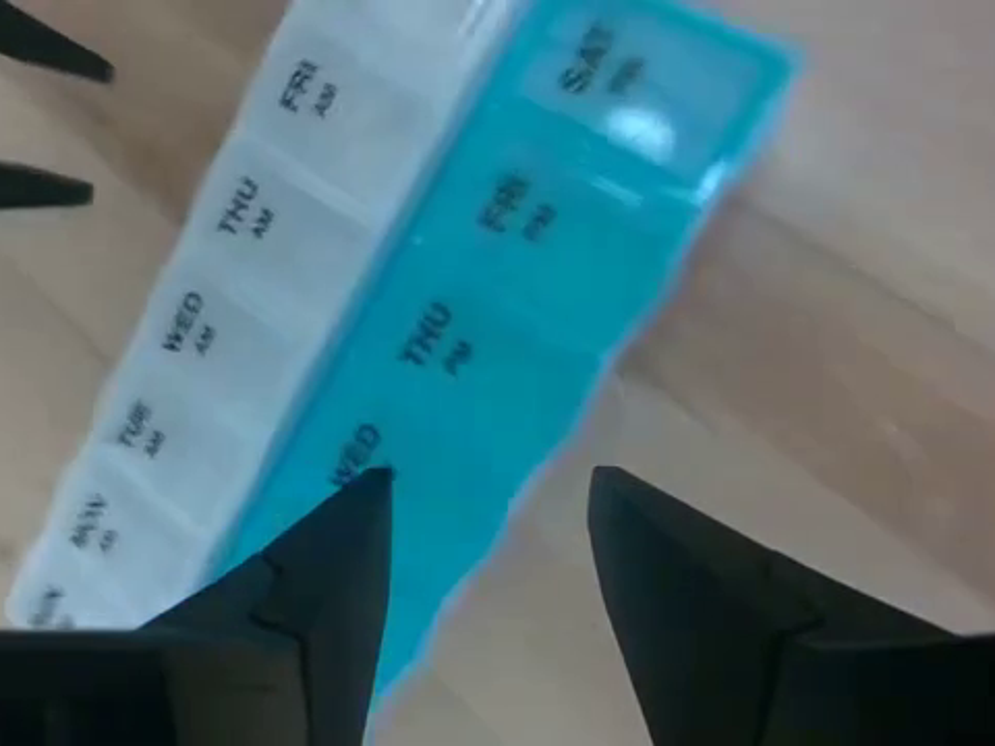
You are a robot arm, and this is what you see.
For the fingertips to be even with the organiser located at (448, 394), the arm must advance 1.9 cm.
